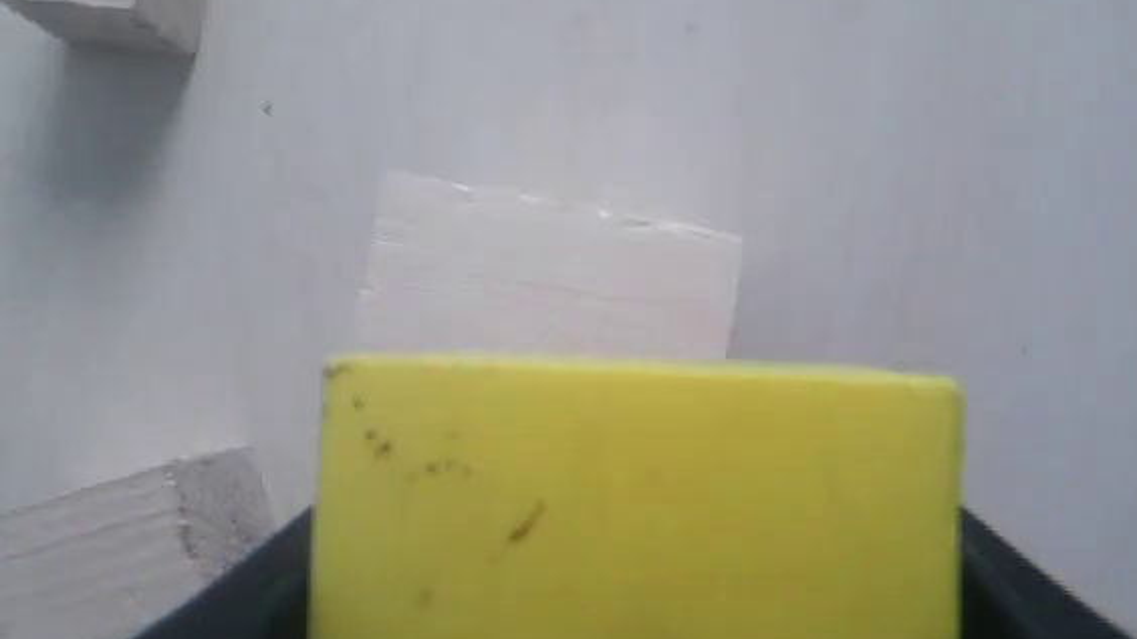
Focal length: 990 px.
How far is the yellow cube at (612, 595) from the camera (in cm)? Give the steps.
Physical span ≈ 5.4 cm
Edge pixels: (312, 590), (955, 602)
Span in the image = √((955 - 312)² + (602 - 590)²) = 643 px
Depth = focal length × physical span / span in the image = 990 × 5.4 / 643 = 8.3 cm
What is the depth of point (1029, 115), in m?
0.296
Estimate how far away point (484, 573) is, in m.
0.081
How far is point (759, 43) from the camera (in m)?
0.298
